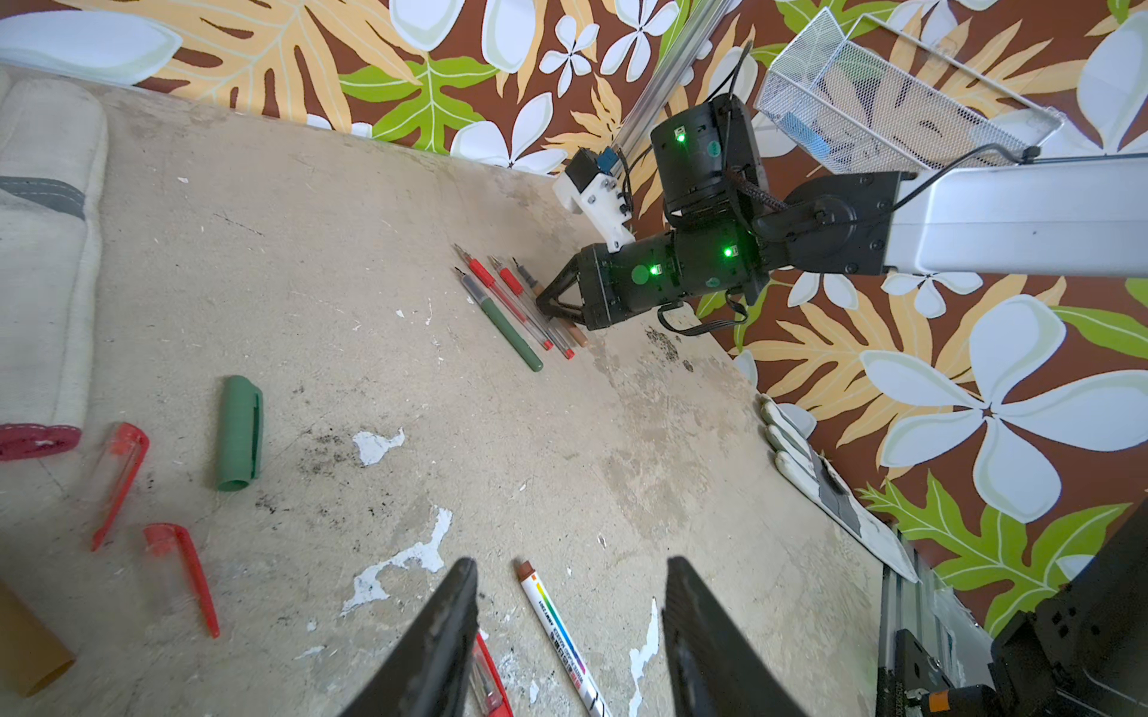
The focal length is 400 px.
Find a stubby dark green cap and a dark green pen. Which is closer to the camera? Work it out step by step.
Stubby dark green cap: at (241, 411), depth ≈ 20.7 cm
Dark green pen: at (476, 292), depth ≈ 37.7 cm
Comparison: 20.7 < 37.7
Answer: stubby dark green cap
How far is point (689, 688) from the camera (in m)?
0.080
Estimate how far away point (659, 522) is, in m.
0.340
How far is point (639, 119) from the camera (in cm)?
72.9
